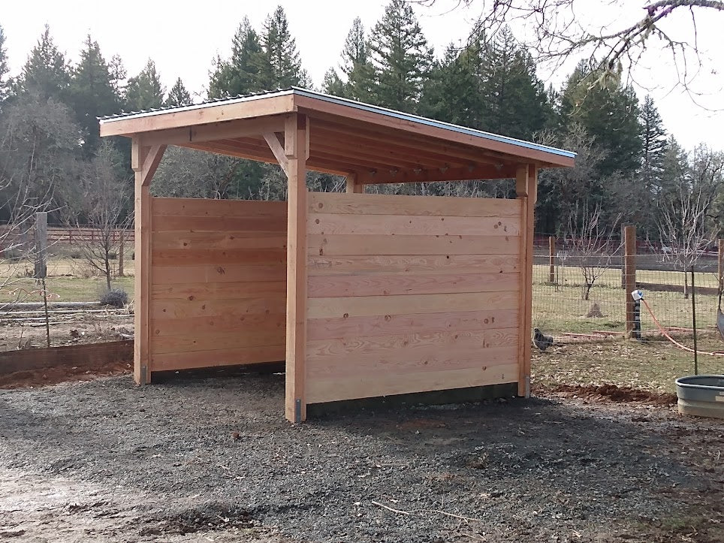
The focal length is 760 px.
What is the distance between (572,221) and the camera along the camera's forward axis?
35.9 m

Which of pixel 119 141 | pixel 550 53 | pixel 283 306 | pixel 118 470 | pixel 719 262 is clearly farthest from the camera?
pixel 119 141

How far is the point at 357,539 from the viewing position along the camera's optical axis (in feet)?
11.4

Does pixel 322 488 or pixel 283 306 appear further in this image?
pixel 283 306

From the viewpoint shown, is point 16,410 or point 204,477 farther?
point 16,410

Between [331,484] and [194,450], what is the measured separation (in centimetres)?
108

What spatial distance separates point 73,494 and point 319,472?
1342 millimetres

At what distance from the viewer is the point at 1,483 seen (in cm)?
421

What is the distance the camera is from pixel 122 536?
11.3 ft

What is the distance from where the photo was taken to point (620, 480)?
175 inches

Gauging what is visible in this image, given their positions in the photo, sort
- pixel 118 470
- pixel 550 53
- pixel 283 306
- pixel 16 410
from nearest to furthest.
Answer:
pixel 118 470 → pixel 16 410 → pixel 283 306 → pixel 550 53

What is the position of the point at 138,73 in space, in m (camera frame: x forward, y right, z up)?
(47.50, -14.03, 12.41)

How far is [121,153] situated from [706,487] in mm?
37151

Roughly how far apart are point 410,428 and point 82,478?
2279 mm

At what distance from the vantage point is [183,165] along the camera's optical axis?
27891 mm

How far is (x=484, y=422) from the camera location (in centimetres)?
577

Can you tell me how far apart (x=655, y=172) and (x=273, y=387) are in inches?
1600

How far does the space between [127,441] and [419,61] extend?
28.4 metres

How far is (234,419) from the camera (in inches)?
224

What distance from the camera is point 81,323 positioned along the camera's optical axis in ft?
33.6

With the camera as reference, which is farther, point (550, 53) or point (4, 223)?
point (4, 223)

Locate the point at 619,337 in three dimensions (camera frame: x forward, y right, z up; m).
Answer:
(10.86, 3.69, -0.95)

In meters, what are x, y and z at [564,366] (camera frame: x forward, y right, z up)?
(8.62, 2.31, -1.08)
